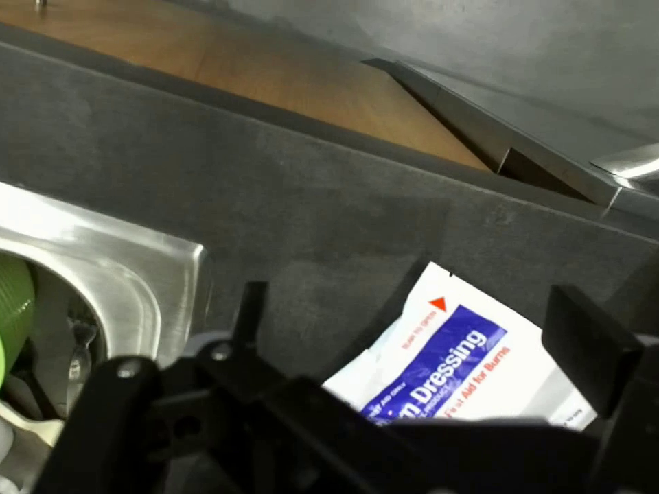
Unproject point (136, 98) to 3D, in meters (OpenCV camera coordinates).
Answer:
(-0.078, -0.060, 0.202)

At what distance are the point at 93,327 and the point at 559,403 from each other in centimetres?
33.0

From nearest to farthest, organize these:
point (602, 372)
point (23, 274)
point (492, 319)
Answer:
1. point (602, 372)
2. point (492, 319)
3. point (23, 274)

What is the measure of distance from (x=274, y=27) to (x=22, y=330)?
82.0cm

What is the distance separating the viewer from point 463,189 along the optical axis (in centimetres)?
22.4

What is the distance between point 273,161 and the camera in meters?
0.216

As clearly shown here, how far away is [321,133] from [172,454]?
0.471ft

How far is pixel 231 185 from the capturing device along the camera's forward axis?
22.0cm

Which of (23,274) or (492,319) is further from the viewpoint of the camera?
(23,274)

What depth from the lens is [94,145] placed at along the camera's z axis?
21.0 centimetres

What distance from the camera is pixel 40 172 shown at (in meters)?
0.214

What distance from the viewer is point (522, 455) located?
0.087 meters

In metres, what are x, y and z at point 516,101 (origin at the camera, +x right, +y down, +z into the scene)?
(0.396, -0.310, 1.080)

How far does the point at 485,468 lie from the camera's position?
8.4 centimetres

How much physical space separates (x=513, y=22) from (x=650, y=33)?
279mm

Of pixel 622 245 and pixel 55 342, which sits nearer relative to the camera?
pixel 622 245

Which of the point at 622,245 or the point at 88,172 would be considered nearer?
the point at 88,172

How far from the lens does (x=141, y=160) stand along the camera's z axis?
21.3 centimetres

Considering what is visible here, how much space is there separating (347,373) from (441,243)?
3.23 inches

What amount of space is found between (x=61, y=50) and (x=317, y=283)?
0.146 meters

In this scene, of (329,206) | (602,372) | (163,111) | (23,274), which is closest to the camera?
(602,372)

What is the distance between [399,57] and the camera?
1.028 metres

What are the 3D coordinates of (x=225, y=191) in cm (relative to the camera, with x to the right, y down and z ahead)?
(-4.6, -2.5, 22.1)
